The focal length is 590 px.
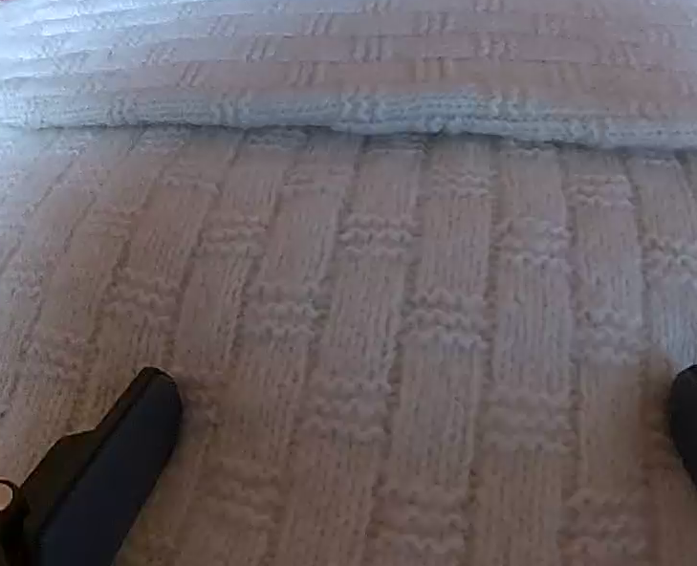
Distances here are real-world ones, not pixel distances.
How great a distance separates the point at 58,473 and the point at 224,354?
0.048 meters

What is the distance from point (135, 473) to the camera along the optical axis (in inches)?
3.84

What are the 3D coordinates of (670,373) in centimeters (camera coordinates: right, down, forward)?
(6.4, 2.0, 10.5)

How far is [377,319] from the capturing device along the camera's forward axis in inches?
4.82

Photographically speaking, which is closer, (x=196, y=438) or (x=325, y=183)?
(x=196, y=438)

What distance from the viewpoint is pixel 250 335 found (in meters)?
0.125

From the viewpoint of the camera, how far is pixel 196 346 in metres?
0.124

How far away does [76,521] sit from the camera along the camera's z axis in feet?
0.256

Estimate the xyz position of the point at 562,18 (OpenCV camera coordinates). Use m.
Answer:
(0.071, -0.088, 0.174)

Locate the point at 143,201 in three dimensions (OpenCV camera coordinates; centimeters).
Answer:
(-5.6, -2.1, 15.1)

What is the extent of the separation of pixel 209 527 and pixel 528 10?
18.1 centimetres

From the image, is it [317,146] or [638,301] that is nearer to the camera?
[638,301]

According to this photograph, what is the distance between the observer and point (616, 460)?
0.321ft

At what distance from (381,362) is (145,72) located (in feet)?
0.417

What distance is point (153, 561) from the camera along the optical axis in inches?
3.87

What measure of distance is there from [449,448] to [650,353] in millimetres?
45

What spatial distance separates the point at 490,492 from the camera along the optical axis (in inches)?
3.90

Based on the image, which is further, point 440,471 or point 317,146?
point 317,146

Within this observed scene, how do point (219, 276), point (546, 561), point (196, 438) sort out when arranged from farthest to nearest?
point (219, 276) → point (196, 438) → point (546, 561)

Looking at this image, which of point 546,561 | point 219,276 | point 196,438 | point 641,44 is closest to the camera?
point 546,561

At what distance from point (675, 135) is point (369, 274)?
0.290 feet

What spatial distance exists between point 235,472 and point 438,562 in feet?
0.134

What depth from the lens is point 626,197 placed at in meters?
0.131
